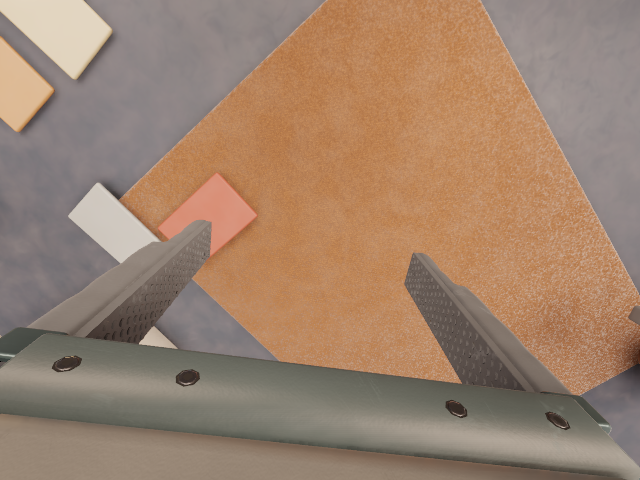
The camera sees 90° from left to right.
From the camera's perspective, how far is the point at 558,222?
532 millimetres

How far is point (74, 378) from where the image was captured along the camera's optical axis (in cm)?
6.2

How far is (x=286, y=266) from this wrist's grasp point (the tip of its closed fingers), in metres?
0.347

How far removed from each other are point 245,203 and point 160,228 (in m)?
0.145

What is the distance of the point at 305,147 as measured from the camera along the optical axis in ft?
1.592

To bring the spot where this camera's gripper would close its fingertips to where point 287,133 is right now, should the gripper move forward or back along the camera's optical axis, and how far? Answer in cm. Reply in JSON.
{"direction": "forward", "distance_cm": 27.0}

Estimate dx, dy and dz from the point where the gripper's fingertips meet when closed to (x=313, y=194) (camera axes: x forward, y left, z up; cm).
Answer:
(30.1, 0.5, 8.1)

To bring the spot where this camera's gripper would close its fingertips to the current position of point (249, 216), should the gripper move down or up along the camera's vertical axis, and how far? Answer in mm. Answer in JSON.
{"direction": "up", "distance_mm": 47}

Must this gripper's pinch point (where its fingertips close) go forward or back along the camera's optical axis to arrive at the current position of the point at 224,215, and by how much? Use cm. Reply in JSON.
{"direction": "forward", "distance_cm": 30.2}

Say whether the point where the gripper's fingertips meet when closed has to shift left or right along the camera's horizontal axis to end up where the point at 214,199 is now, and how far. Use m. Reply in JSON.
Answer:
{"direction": "left", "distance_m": 0.160}

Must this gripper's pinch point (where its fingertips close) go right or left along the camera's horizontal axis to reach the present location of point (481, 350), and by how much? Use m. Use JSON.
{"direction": "right", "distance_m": 0.067}

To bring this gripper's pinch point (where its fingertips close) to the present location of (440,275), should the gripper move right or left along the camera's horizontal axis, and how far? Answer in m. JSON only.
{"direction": "right", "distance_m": 0.071}

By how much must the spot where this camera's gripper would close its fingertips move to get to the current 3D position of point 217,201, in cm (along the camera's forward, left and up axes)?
(29.4, 15.5, 6.9)

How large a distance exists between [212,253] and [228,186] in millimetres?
117

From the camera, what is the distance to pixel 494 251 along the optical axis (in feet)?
1.794

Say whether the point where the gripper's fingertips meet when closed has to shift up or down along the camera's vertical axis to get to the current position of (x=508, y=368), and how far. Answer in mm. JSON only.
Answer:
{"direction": "down", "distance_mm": 34}

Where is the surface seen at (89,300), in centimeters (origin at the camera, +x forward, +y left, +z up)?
(10.3, 7.4, -1.9)

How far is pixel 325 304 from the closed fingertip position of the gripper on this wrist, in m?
0.383

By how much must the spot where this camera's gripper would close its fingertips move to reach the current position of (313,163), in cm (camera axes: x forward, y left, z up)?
(28.5, 0.5, 12.7)

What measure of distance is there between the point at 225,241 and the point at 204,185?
95 millimetres
